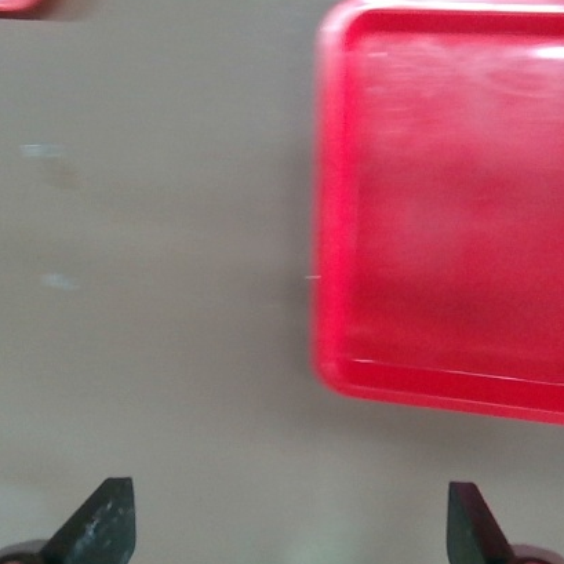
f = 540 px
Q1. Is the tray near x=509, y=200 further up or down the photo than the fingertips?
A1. The tray near x=509, y=200 is further up in the photo.

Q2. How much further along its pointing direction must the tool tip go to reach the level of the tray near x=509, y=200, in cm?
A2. The forward offset of the tray near x=509, y=200 from the gripper's fingertips along the gripper's pointing direction is 28.6 centimeters.

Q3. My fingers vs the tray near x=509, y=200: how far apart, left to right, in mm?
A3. The arm's lateral step to align the jaws with the tray near x=509, y=200 is 159 millimeters to the right.

